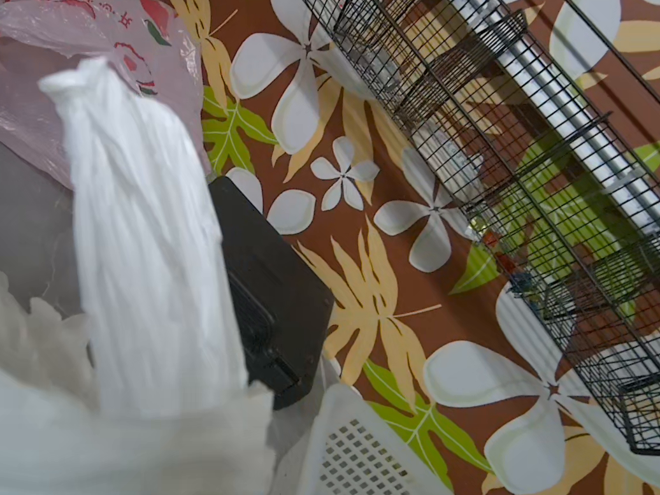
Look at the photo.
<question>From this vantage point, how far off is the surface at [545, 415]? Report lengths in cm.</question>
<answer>58.9</answer>
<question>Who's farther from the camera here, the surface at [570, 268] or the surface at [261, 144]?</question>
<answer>surface at [261, 144]</answer>
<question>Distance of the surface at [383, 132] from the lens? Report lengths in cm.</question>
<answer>60.3</answer>
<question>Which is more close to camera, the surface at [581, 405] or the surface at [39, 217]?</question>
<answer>surface at [39, 217]</answer>
